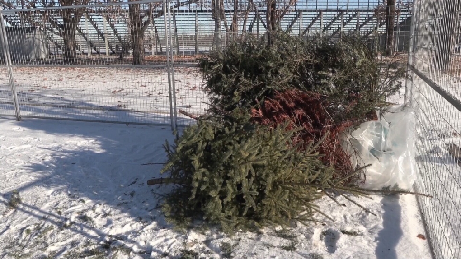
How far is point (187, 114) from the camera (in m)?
5.408
